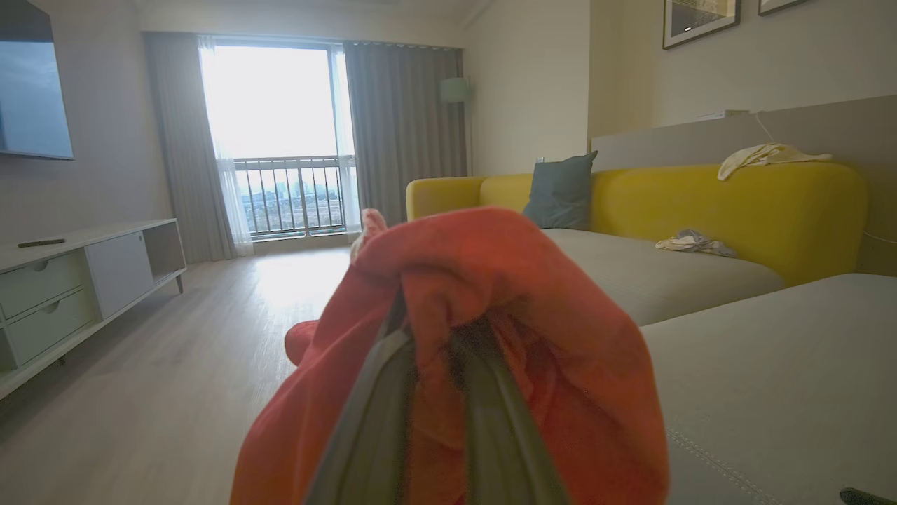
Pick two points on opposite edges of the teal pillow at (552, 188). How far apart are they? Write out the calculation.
Actual size ≈ 35.8 cm
Endpoints: (531, 186), (591, 192)
Apparent size = √((591 - 531)² + (192 - 186)²) = 60 px
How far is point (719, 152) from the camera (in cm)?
146.7
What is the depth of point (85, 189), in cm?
178.7
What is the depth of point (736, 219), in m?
1.195
